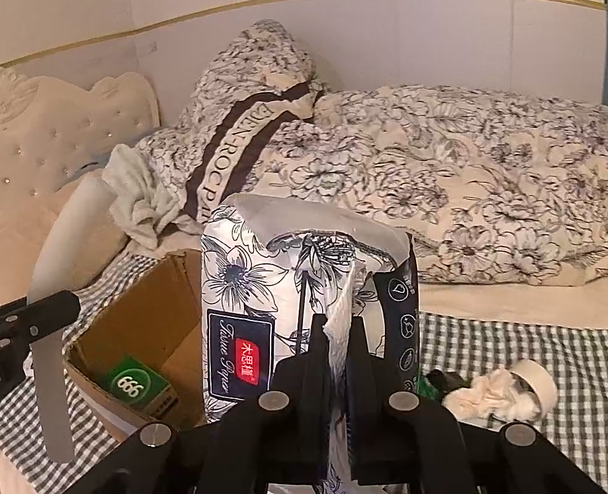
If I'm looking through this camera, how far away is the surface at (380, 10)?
109.1 cm

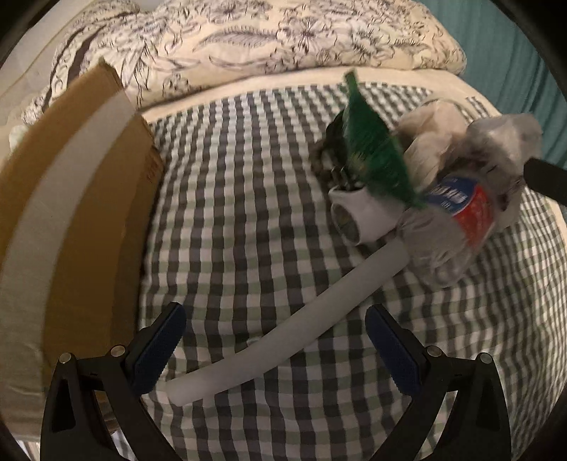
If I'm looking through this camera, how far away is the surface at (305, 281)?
14.3 cm

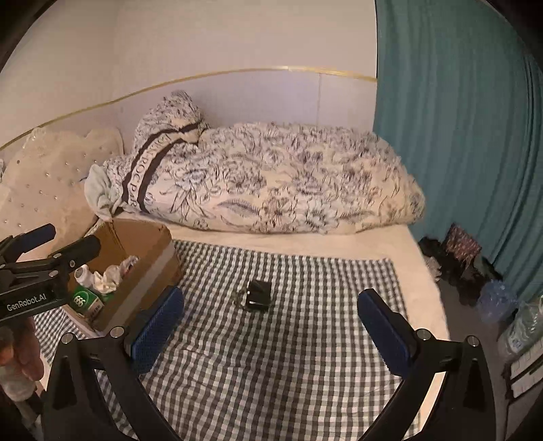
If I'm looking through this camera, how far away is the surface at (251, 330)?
37.4 cm

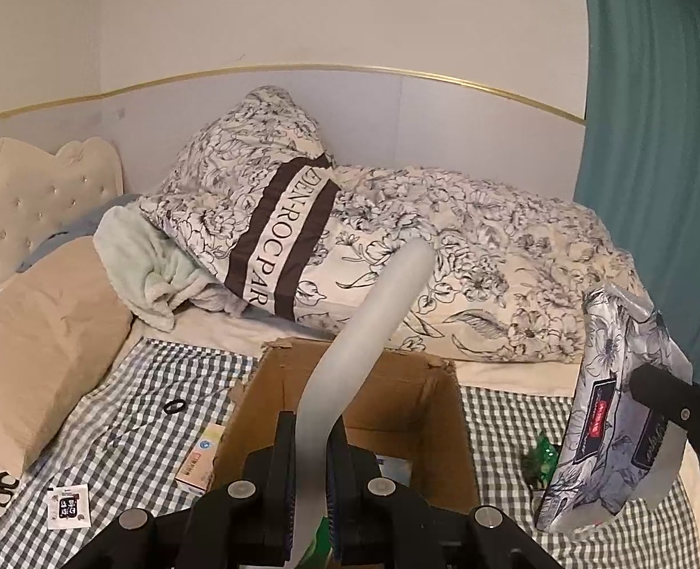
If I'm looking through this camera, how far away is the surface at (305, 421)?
9.9 cm

